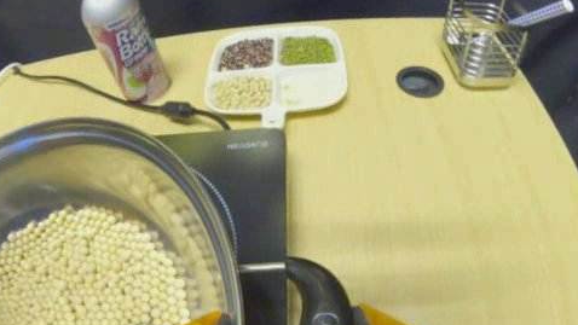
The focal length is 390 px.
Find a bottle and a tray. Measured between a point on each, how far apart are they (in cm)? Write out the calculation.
Bottle: pixel (110, 5), depth ~ 34.3 cm
Tray: pixel (308, 86), depth ~ 41.4 cm
Difference in the image plane ~ 22.4 cm
Depth difference = 41.4 - 34.3 = 7.1 cm
Distance = sqrt(difference in the image plane**2 + depth difference**2) = sqrt(22.4**2 + 7.1**2) = 23.5 cm
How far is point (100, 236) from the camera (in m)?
0.23
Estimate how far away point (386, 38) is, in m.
0.47
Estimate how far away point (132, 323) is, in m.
0.19
